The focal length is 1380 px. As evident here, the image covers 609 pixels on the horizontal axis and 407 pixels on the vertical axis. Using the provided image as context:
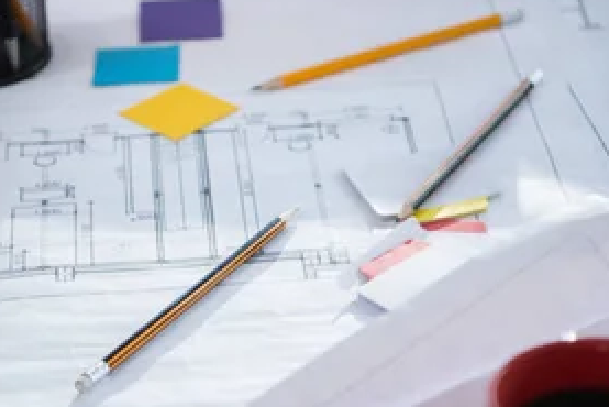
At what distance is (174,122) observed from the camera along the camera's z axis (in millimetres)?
720

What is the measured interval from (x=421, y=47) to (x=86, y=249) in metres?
0.26

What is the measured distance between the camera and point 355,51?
30.9 inches

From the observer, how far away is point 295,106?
735 mm

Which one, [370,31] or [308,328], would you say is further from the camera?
[370,31]

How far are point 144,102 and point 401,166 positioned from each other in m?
0.15

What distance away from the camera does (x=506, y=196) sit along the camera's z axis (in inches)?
25.7

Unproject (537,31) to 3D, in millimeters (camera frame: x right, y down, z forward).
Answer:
(133, -98, 798)

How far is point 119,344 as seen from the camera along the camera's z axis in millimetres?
551

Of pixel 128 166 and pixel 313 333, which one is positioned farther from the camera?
pixel 128 166

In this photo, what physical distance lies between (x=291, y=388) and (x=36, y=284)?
0.52ft

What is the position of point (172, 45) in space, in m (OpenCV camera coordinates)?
(-0.08, -0.09, 0.79)

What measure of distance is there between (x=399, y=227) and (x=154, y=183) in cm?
13

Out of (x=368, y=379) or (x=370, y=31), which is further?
(x=370, y=31)

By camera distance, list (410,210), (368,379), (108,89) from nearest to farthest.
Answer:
(368,379), (410,210), (108,89)

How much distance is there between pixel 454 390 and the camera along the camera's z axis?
0.48 m

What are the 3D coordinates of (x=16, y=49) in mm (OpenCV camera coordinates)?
(-159, -85, 754)

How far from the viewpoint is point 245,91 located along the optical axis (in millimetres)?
749

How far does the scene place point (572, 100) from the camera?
73cm

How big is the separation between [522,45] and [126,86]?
0.22m

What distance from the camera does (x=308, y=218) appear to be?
2.09ft

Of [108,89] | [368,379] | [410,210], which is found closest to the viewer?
[368,379]

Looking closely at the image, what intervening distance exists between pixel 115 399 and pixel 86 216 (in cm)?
14
